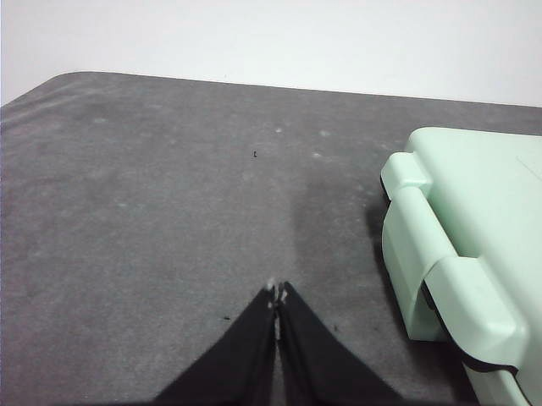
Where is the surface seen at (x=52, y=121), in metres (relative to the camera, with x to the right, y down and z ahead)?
(-0.281, -0.103, 0.483)

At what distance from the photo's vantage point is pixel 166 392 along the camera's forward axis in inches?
2.73

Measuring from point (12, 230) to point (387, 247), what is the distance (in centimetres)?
29.2

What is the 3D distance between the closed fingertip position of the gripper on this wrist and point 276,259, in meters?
0.181

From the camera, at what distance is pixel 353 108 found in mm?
620

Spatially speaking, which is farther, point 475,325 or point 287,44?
point 287,44

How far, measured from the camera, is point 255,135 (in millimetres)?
497

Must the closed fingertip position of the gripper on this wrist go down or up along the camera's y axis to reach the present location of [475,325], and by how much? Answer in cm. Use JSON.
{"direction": "down", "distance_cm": 2.5}

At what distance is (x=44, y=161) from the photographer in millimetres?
399

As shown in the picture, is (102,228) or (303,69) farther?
(303,69)

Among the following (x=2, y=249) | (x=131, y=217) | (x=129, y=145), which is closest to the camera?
(x=2, y=249)

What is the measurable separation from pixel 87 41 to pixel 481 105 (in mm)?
682

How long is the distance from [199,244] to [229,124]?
25.5 cm

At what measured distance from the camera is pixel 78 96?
0.561m

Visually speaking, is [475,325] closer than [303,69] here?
Yes

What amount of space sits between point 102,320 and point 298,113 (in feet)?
1.384

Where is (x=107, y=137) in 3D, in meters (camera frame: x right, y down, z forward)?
(-0.200, -0.078, 0.457)

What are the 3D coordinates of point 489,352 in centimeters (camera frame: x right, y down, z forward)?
(9.3, 6.5, 17.0)

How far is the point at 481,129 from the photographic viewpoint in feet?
1.909

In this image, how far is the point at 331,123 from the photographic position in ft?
1.828

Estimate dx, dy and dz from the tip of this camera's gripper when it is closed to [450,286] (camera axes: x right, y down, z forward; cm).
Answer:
(8.4, 1.1, 6.7)

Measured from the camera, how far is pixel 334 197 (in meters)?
0.389

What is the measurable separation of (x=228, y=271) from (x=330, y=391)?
8.86 inches

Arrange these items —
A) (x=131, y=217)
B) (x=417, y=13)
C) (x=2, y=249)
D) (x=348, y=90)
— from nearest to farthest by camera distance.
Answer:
(x=2, y=249) → (x=131, y=217) → (x=417, y=13) → (x=348, y=90)

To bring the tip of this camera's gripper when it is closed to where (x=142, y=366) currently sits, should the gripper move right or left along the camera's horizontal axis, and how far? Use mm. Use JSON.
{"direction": "left", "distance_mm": 77}

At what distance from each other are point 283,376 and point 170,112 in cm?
42.4

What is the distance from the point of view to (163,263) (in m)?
0.289
